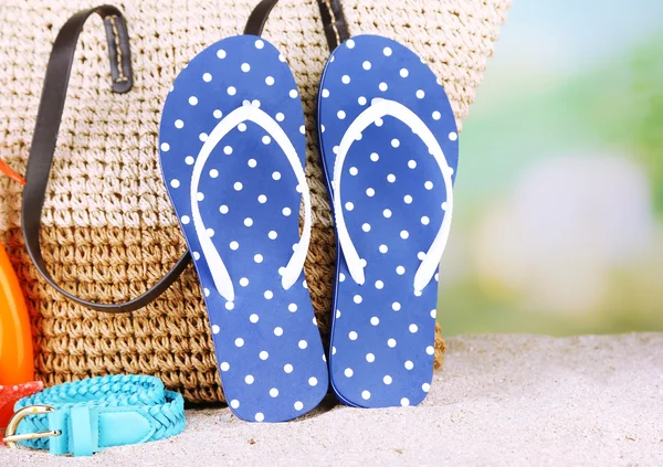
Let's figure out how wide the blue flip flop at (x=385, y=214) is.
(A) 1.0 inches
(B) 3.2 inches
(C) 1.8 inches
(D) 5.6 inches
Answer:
(B) 3.2 inches
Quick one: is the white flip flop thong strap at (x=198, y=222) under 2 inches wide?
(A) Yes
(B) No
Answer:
(B) No
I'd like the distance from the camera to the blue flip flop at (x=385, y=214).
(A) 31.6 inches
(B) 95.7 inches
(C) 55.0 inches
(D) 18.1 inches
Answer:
(A) 31.6 inches
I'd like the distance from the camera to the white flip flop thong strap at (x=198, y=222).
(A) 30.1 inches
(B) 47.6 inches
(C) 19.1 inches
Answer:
(A) 30.1 inches
